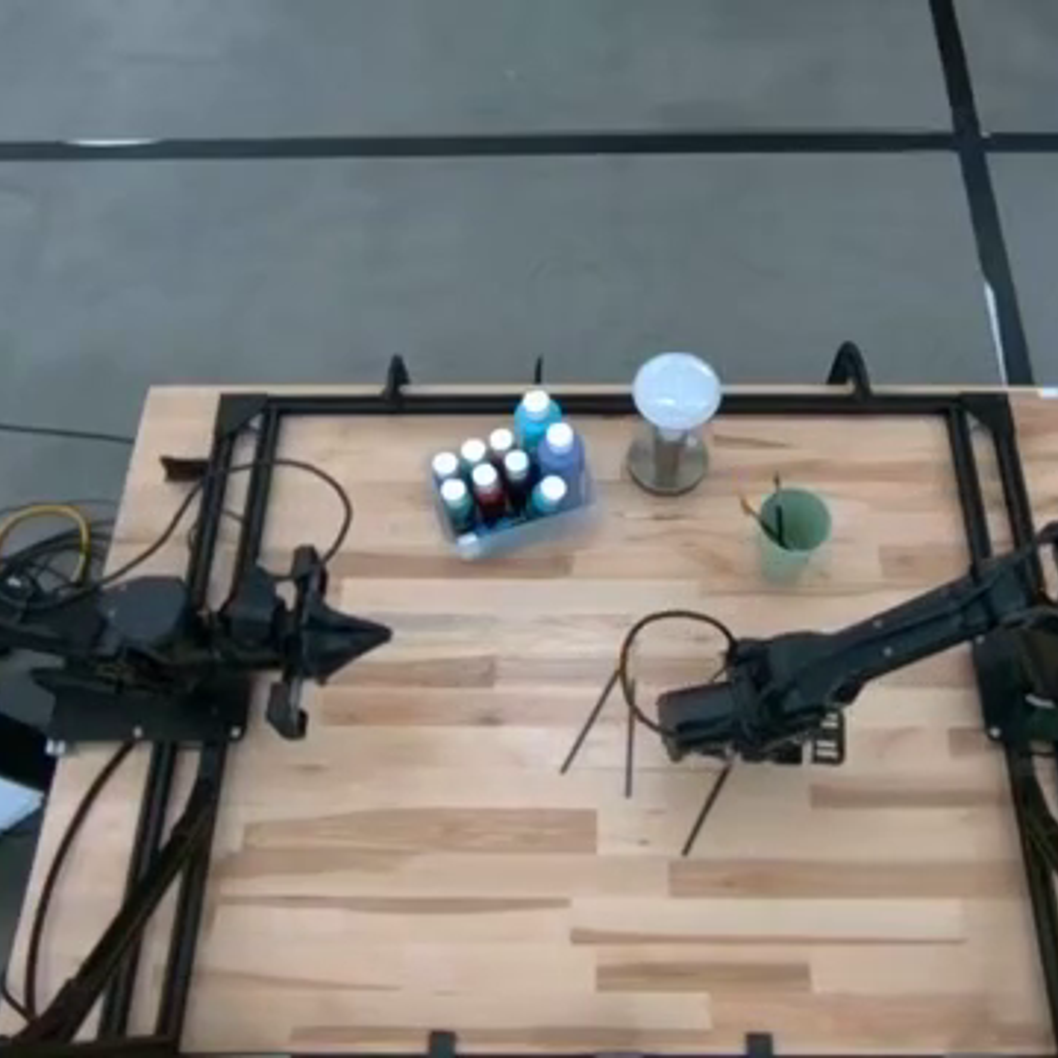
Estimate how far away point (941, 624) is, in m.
0.69
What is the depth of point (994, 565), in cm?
68.1
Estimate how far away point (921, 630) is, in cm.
70.4
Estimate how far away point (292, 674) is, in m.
0.84
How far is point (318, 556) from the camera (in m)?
0.91
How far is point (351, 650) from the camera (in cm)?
86.2
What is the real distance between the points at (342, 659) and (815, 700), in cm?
42.8
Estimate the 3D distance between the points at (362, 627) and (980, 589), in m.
0.53
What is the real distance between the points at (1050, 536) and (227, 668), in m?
0.70
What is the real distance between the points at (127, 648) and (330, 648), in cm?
17.4
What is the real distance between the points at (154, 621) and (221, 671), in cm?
10.0
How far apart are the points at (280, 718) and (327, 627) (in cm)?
10.3
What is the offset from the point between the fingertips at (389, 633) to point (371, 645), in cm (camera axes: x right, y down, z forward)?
-1.6, 1.1, -0.2
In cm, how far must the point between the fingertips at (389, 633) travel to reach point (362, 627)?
2.5
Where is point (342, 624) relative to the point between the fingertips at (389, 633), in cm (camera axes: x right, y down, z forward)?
-4.2, -0.9, -0.7
